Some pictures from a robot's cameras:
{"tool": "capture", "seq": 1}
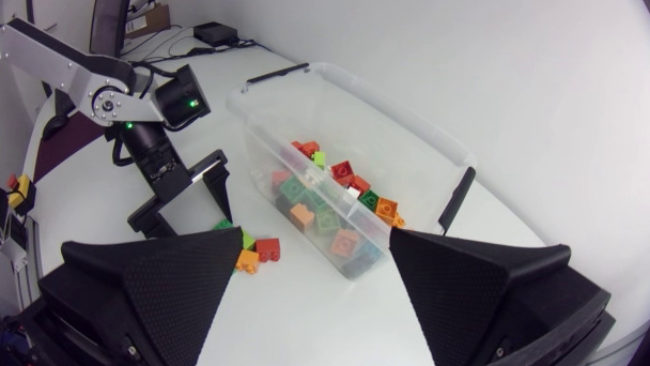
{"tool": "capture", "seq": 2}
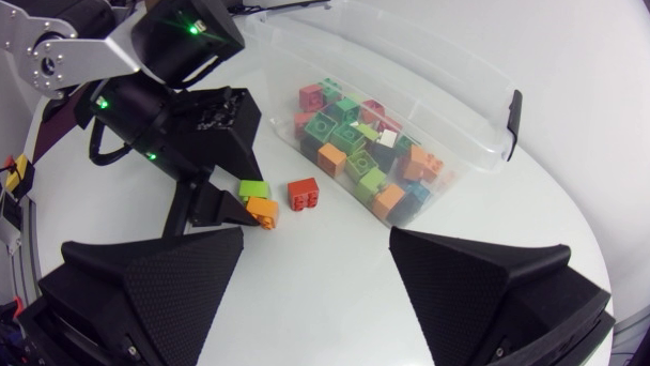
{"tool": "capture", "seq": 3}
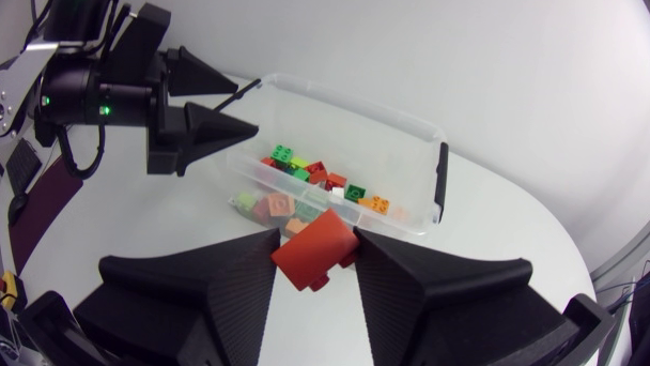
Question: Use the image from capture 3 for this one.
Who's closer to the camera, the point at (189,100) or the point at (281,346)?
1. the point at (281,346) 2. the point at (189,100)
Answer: 1. the point at (281,346)

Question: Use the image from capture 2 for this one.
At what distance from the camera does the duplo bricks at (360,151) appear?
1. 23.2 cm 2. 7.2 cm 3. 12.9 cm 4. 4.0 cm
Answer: 1. 23.2 cm

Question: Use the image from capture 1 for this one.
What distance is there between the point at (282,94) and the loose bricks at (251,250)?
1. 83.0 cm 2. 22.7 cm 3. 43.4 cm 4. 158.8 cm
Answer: 2. 22.7 cm

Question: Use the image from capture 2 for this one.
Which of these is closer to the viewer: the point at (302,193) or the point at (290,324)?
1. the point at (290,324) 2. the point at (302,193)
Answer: 1. the point at (290,324)

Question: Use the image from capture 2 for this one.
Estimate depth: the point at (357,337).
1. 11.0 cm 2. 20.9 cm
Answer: 2. 20.9 cm

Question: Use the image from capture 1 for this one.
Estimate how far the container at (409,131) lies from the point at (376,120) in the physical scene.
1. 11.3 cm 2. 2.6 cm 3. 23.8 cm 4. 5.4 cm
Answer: 4. 5.4 cm

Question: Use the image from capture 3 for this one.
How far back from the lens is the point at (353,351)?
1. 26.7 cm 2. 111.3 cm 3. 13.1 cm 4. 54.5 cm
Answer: 1. 26.7 cm

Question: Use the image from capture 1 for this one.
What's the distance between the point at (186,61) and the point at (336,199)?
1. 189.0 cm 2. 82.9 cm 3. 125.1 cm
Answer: 2. 82.9 cm

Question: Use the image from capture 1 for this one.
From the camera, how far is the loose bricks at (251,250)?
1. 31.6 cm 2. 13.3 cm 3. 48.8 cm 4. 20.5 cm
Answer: 1. 31.6 cm

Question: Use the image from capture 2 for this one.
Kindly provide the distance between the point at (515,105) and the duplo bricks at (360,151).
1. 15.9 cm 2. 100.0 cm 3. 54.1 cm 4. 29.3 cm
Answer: 1. 15.9 cm

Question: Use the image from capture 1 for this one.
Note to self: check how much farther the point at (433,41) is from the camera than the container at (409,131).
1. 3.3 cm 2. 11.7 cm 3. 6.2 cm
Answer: 2. 11.7 cm

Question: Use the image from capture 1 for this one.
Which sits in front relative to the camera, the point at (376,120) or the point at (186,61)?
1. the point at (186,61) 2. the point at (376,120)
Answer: 2. the point at (376,120)

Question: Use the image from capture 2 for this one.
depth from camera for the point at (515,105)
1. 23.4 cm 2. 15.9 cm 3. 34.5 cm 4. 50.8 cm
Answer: 2. 15.9 cm

